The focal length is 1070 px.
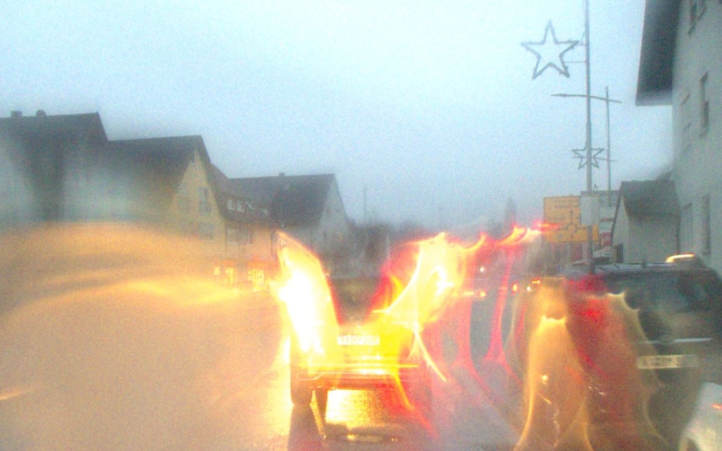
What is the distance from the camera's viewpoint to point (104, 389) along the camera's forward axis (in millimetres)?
15315

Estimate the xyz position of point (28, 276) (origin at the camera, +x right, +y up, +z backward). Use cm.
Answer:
(-1918, -278, -6124)

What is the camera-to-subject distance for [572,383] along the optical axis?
9141mm

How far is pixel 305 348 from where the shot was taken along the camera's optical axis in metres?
12.6

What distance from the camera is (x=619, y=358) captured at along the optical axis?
910cm

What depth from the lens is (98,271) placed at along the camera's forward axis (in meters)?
73.0

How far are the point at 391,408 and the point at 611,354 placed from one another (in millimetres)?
3979

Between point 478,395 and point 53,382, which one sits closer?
point 478,395

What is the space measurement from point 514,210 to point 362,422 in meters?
24.4

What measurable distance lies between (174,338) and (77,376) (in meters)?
9.46

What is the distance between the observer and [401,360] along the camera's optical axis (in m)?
12.5

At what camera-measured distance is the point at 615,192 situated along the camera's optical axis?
35386mm

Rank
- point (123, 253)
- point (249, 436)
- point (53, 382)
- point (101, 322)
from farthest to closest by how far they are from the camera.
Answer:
1. point (123, 253)
2. point (101, 322)
3. point (53, 382)
4. point (249, 436)

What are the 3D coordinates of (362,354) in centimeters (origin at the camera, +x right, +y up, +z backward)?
(1, -146, -1258)

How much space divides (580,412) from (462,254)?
89.3ft

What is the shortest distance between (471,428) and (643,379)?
286cm

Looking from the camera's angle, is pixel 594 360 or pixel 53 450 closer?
pixel 594 360

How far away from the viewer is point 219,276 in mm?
71338

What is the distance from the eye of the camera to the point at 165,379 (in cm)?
1672

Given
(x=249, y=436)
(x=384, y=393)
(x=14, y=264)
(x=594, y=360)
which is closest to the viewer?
(x=594, y=360)

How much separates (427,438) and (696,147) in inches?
769

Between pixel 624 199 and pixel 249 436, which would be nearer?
pixel 249 436

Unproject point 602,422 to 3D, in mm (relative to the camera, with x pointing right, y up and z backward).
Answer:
(2106, -1635, -9224)
